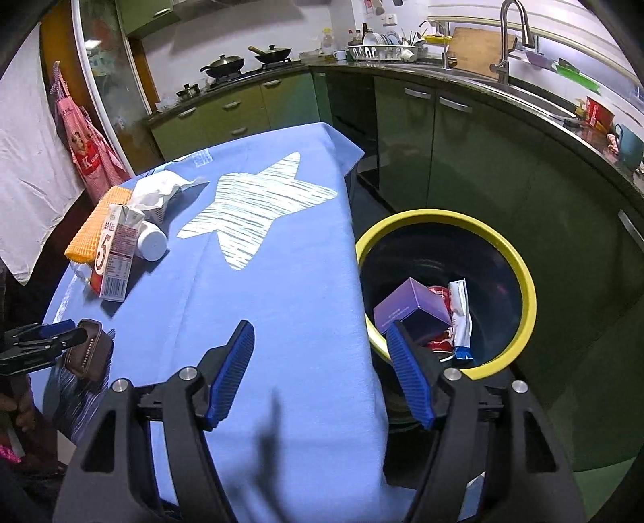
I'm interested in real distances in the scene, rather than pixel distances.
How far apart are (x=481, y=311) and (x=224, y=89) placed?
1.892m

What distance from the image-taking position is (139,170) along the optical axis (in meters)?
1.141

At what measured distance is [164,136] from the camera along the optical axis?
54.75 inches

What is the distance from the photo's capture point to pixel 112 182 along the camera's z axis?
36.86 inches

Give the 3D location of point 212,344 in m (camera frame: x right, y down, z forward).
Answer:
(-0.089, 0.068, 0.184)

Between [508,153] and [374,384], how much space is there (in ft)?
2.126

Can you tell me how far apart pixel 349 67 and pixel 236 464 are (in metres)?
1.436

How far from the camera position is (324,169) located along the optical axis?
1.080ft

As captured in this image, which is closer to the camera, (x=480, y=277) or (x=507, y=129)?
(x=480, y=277)

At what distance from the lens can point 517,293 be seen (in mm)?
229

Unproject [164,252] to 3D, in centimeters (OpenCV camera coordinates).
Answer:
(-20.2, -1.4, 27.8)

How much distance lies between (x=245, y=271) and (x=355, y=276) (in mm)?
104

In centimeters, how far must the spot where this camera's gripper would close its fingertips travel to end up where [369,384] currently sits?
5.8

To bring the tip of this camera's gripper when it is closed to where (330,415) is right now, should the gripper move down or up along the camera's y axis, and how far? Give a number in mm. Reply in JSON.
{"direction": "down", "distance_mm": 62}

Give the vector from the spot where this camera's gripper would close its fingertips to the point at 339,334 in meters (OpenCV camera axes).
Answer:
(0.013, 0.016, 0.047)

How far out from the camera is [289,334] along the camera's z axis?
0.183 m

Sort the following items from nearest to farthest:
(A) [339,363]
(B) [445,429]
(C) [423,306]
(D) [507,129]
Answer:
(B) [445,429], (A) [339,363], (C) [423,306], (D) [507,129]

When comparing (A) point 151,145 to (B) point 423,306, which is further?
(A) point 151,145

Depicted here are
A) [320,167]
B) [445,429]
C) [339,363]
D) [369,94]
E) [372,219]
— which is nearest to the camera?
[445,429]

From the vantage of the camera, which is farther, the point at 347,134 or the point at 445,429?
the point at 347,134

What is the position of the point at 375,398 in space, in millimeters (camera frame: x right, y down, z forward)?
(37, 89, 143)

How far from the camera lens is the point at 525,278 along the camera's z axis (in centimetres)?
21.9

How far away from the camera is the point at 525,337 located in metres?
0.177

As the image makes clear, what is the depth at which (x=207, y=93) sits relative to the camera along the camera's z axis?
4.355 ft

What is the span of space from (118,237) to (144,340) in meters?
0.123

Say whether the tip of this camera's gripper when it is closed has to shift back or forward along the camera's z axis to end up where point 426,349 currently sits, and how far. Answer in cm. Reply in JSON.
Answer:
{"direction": "back", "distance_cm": 4.0}

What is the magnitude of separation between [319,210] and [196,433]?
25.1 cm
